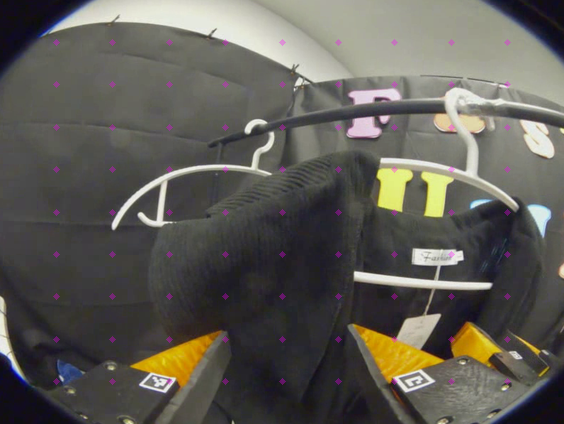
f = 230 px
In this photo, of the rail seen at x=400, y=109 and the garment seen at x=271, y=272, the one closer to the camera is the garment.
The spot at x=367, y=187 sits 0.129 metres from the camera.
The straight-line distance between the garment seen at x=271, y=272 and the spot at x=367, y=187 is 0.080 metres.
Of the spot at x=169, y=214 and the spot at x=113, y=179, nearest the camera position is the spot at x=113, y=179.
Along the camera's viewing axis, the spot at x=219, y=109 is 0.952 metres out.
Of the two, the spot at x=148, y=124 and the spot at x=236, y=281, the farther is the spot at x=148, y=124.
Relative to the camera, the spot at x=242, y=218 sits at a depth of 0.117 metres.
